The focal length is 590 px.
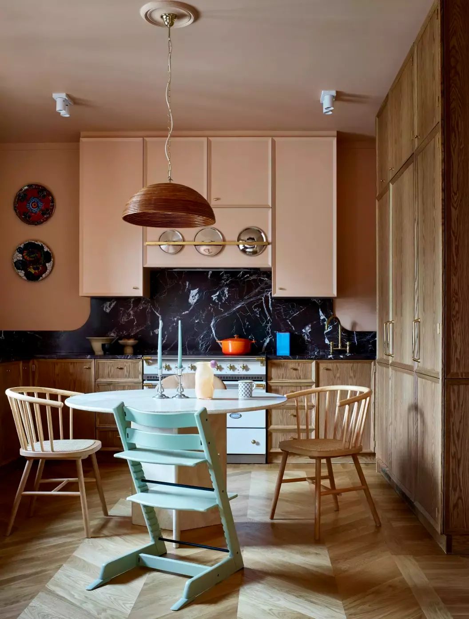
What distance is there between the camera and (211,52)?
139 inches

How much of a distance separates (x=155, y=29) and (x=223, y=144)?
1694 mm

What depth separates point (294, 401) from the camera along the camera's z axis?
4.68 metres

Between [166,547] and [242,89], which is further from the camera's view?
[242,89]

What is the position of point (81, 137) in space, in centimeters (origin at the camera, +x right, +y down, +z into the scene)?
(-128, -144, 496)

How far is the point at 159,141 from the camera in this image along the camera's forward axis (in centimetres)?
493

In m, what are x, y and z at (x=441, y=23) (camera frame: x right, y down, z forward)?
(1.00, -1.38, 2.86)

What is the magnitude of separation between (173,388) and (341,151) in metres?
2.87

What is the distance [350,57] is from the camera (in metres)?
3.60

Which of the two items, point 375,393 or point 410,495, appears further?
point 375,393

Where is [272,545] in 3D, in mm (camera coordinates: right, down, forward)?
(192, 1178, 2951)

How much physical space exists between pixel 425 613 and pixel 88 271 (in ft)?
11.9

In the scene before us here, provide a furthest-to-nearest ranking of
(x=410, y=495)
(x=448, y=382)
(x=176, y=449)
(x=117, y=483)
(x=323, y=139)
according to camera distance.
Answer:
(x=323, y=139)
(x=117, y=483)
(x=410, y=495)
(x=448, y=382)
(x=176, y=449)

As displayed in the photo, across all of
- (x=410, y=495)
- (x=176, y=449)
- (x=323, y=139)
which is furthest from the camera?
(x=323, y=139)

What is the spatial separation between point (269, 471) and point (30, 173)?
3.35 m

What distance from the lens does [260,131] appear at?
4.93 m

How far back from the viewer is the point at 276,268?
15.9 feet

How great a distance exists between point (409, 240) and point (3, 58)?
8.87ft

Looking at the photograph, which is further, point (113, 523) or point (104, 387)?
point (104, 387)

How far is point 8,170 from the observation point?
17.5 ft

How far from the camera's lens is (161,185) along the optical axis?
2939mm

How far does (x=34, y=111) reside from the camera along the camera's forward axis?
450 cm

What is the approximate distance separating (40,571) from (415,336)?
7.33 feet
